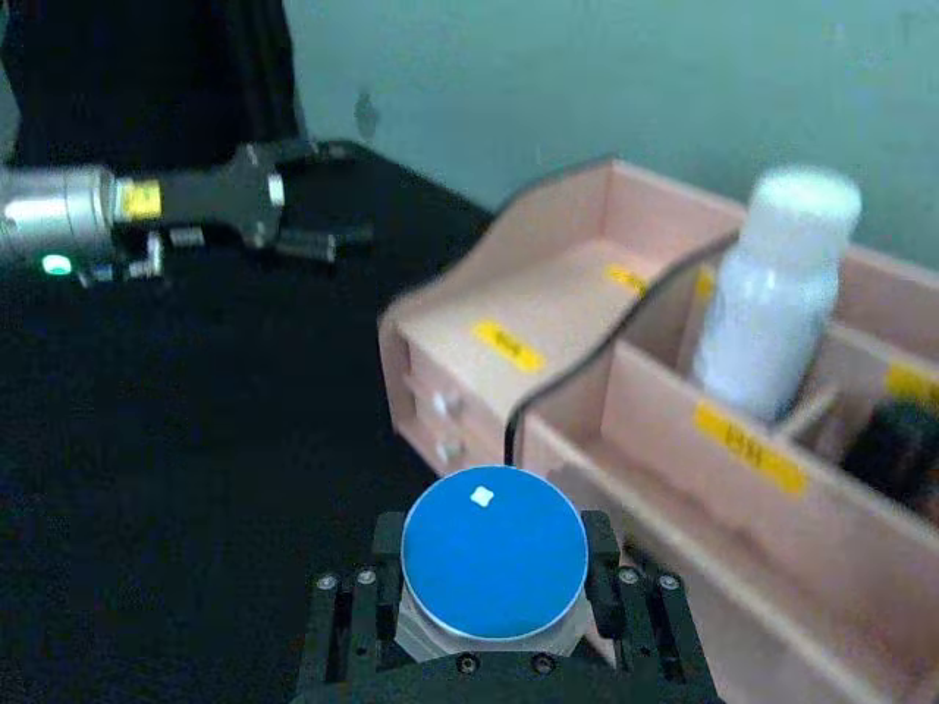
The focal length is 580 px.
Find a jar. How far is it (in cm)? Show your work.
Position in the image: (493, 555)
Edge pixels: (401, 566), (587, 558)
Span in pixels = sqrt((587 - 401)^2 + (566 - 558)^2) = 186 px
Real span: about 4.6 cm
Distance = focal length * real span / span in pixels = 580 * 4.6 / 186 = 14.3 cm
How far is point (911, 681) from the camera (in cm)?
20.9
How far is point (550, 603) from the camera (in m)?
0.134
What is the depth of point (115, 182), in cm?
34.2
